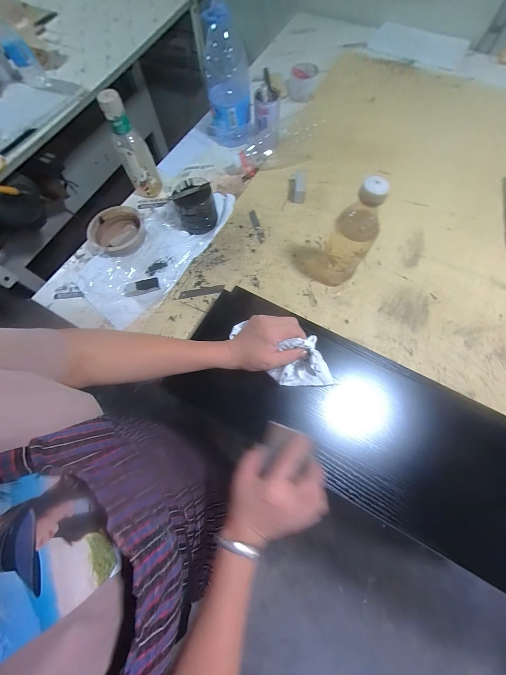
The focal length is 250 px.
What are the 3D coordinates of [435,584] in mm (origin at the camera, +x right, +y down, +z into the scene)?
(702, 947, 979)

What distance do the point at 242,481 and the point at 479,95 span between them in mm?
1217

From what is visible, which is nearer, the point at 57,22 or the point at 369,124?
the point at 369,124

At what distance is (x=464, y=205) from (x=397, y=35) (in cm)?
72.9

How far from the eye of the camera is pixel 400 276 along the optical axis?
1.823ft

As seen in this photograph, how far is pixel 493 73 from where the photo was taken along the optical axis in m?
0.81

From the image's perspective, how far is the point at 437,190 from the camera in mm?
641

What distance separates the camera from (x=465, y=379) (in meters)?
0.47

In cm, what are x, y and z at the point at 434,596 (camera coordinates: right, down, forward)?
(69.9, 99.6, 98.1)

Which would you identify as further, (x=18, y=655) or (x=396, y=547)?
(x=396, y=547)

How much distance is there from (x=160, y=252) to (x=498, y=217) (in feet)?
2.63

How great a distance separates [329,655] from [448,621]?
0.49m

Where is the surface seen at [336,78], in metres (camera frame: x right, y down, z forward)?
(0.250, -0.776, 0.765)

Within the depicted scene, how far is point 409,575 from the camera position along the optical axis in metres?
1.00

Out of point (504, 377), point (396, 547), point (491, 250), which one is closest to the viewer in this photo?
point (504, 377)

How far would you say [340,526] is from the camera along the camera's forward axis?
110.5 centimetres

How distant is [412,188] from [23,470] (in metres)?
0.87

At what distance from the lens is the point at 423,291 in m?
0.54

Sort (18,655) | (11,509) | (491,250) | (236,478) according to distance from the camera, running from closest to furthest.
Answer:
1. (18,655)
2. (11,509)
3. (236,478)
4. (491,250)

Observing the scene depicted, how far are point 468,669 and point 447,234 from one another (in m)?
1.59

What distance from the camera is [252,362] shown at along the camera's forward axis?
0.39 m

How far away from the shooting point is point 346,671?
3.327ft

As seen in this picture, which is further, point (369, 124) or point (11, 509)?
point (369, 124)
